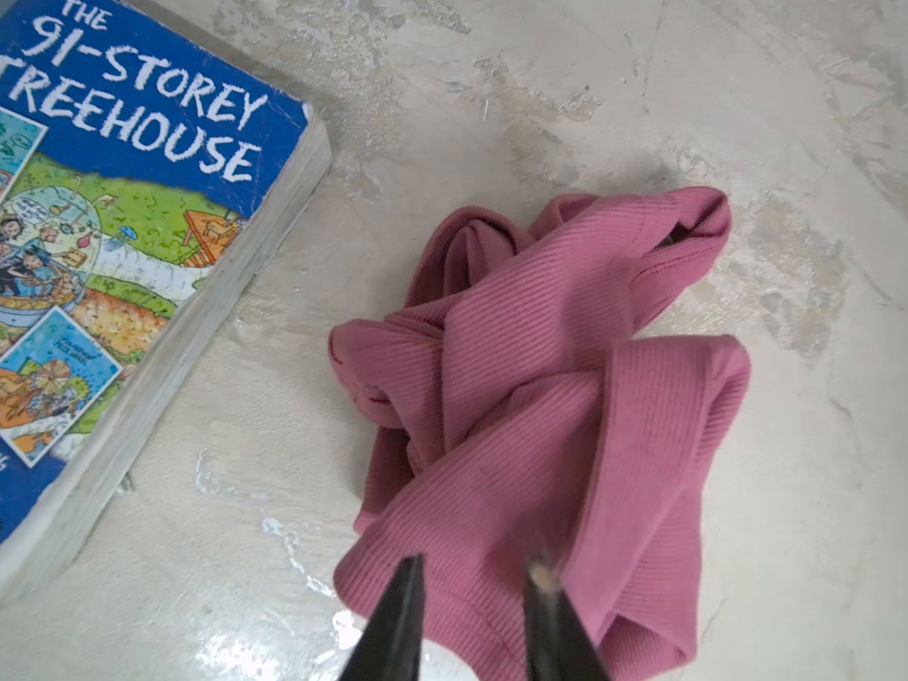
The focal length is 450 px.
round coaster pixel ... Not in this picture
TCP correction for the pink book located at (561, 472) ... Not in frame
